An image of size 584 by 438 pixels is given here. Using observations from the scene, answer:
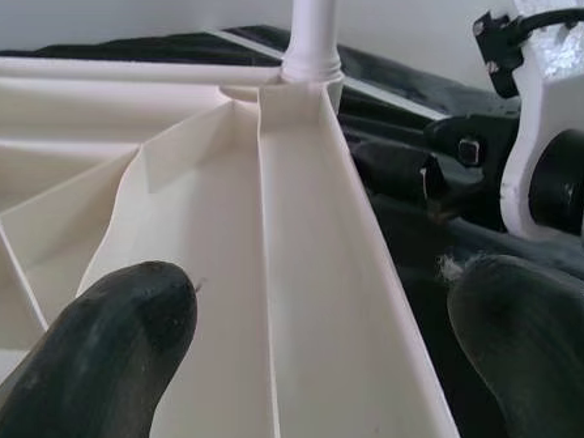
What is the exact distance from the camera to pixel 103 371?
0.209 ft

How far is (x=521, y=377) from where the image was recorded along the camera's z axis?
0.254ft

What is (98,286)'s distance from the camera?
0.274 feet

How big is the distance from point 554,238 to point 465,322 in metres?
0.18

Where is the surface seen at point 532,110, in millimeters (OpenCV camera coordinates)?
(104, -47, 236)

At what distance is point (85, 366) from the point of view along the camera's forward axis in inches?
2.44

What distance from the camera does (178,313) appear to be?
0.09 metres

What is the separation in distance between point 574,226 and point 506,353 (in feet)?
0.59

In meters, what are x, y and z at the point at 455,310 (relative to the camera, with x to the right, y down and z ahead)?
(0.030, 0.017, 0.099)

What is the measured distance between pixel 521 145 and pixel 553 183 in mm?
22

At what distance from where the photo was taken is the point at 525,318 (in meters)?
0.08

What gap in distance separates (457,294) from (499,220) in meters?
0.18

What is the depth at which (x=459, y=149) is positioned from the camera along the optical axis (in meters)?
0.27

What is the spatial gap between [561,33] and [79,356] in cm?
23.9

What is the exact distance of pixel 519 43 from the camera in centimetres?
23.2

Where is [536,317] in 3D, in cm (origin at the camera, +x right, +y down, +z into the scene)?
(3.4, 1.4, 7.4)

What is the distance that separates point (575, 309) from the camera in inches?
2.81
